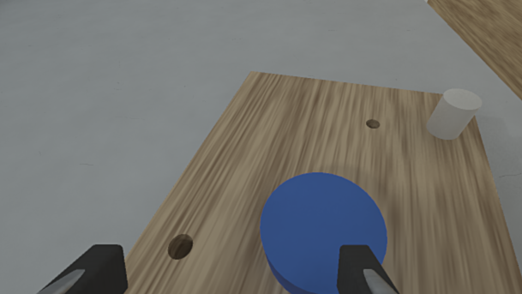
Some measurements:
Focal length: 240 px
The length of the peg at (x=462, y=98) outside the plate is 2.6 cm.
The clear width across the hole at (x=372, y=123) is 1.0 cm.
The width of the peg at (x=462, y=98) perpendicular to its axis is 2.0 cm.
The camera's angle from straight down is 41 degrees.
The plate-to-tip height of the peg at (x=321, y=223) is 2.4 cm.
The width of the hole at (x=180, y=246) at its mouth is 1.3 cm.
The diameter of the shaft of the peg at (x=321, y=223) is 5.4 cm.
